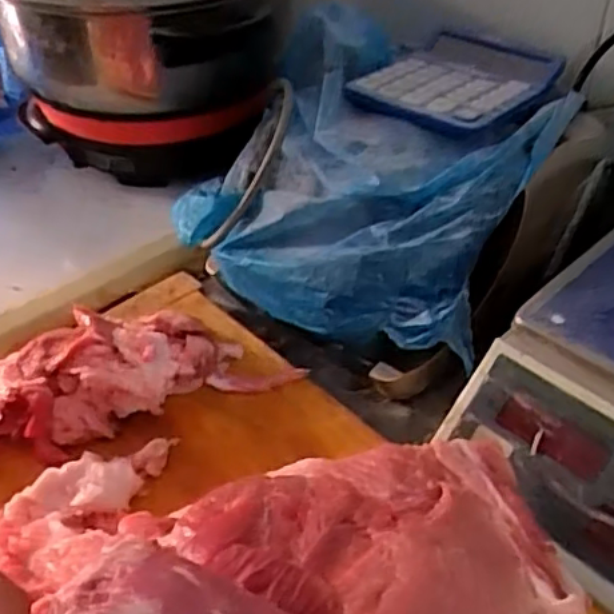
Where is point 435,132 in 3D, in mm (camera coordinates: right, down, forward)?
(92, -125, 538)

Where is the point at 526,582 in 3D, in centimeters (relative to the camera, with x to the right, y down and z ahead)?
(10.7, 13.4, 36.4)

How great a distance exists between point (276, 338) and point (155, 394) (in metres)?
0.142

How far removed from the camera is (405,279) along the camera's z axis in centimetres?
50.3

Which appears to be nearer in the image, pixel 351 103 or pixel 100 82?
pixel 351 103

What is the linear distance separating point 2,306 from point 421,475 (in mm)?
400

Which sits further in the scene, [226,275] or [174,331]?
[226,275]

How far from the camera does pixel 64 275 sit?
0.646 m

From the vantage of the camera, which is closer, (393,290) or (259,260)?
(393,290)

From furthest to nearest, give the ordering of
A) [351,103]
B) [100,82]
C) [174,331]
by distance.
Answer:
[100,82] > [351,103] > [174,331]

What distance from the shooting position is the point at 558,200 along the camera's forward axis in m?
0.576

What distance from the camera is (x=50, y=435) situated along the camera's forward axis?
48.7 centimetres

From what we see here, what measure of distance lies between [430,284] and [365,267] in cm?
4.6

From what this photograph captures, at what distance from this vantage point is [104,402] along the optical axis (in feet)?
1.602

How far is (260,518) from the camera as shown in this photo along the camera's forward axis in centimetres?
37.4

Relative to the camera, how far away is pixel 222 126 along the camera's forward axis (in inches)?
26.83

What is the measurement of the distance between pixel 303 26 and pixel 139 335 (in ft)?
1.041

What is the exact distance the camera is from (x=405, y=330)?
1.667 ft

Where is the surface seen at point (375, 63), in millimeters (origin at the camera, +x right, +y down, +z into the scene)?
(55, -194, 597)

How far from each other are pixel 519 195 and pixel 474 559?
0.267 m

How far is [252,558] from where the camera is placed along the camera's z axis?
1.136 feet

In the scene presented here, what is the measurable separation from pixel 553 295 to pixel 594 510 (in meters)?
0.139

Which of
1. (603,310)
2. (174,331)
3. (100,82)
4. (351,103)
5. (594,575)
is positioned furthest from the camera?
(100,82)
